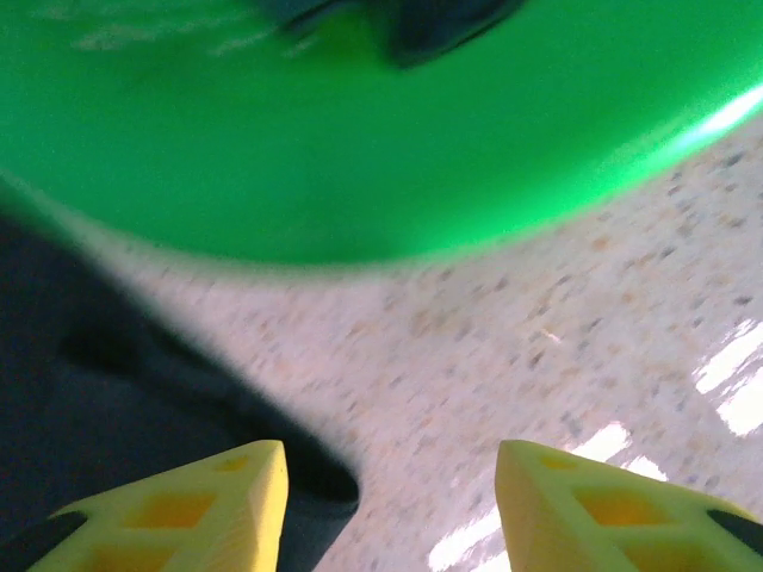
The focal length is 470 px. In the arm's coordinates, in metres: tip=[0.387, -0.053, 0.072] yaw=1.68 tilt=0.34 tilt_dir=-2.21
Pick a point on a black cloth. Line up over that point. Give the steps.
Black cloth: at (112, 404)
Where the gripper would land: (436, 357)
Error right in the picture ≈ -0.134 m
Error up in the picture ≈ -0.033 m
Picture right, in the arm's axes = (cos(yaw), sin(yaw)) = (cos(1.68), sin(1.68)) = (-0.109, 0.994)
Picture up, in the arm's axes = (-sin(yaw), cos(yaw)) = (-0.994, -0.109)
Move = error right × picture right + error up × picture up = -0.134 × (-0.109, 0.994) + (-0.033) × (-0.994, -0.109) = (0.047, -0.130) m
Target = tip + move = (0.387, -0.053) + (0.047, -0.130) = (0.434, -0.183) m
Length of the move = √(0.047² + (-0.130)²) = 0.138 m
Lined up already (within 0.02 m)? 0.138 ≥ 0.02, so no
